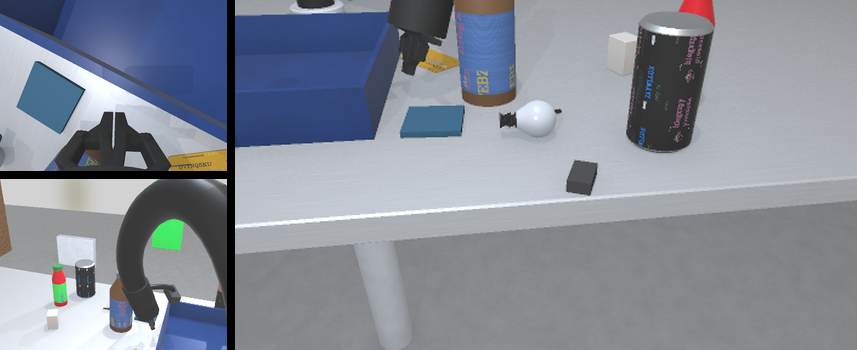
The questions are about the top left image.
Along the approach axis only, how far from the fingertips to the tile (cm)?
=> 3.1
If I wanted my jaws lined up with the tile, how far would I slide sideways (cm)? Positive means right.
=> -7.3
